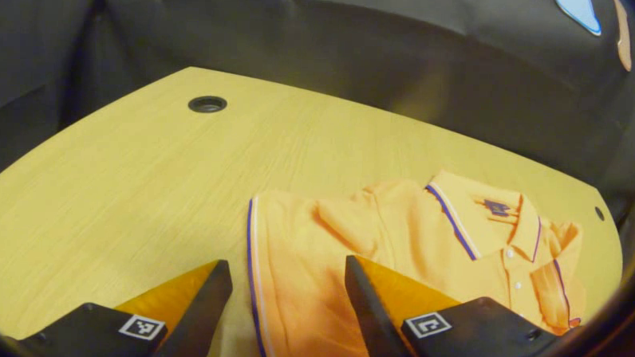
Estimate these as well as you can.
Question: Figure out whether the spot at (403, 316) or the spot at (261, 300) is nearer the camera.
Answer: It looks like the spot at (403, 316) is nearer.

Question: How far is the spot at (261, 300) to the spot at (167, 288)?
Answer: That's roughly 2.4 inches.

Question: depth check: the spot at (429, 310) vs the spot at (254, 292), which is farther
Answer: My answer is the spot at (254, 292).

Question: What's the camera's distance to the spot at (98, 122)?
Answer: The depth is 9.2 inches.

